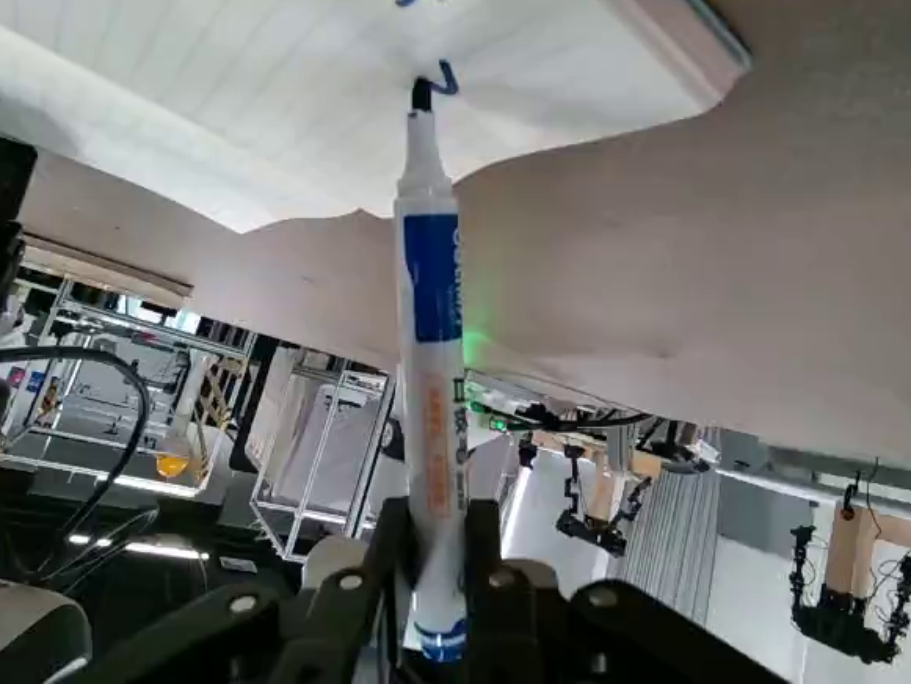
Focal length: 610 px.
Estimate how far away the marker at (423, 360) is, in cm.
12.6
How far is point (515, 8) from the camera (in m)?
0.099
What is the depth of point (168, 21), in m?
0.128
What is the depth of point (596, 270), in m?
0.258
